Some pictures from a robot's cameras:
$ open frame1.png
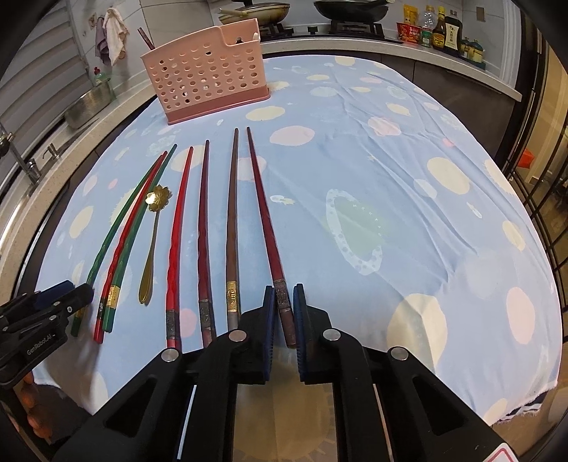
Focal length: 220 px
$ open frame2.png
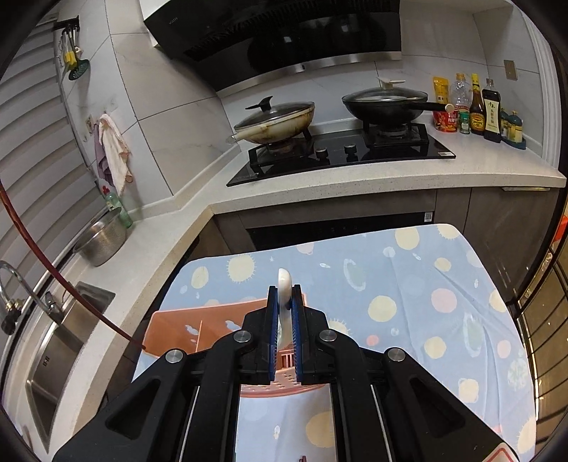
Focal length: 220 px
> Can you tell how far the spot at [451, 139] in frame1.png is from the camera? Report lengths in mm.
approx. 200 mm
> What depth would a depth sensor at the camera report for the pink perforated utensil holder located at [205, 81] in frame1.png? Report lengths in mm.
approx. 255 mm
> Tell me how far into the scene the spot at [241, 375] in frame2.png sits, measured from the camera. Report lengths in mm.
approx. 61 mm
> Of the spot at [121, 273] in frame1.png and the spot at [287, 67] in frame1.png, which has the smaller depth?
the spot at [121, 273] in frame1.png
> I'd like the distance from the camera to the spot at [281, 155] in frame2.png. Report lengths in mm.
approx. 775 mm
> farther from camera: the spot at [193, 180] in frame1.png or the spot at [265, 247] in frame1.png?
the spot at [193, 180] in frame1.png
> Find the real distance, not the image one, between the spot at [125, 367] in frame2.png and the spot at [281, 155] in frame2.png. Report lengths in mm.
approx. 812 mm
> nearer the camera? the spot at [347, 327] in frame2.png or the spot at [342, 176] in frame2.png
the spot at [347, 327] in frame2.png
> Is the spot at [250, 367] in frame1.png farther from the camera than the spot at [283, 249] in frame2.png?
nope
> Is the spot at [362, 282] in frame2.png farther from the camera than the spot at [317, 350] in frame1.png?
yep
